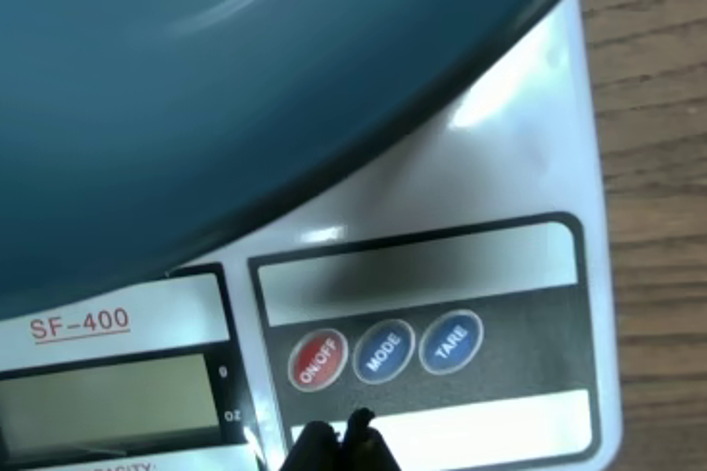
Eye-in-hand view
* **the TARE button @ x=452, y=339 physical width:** 0.6 in
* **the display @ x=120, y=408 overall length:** 2.0 in
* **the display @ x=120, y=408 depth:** 5.5 in
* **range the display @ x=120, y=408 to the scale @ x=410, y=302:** 2.7 in
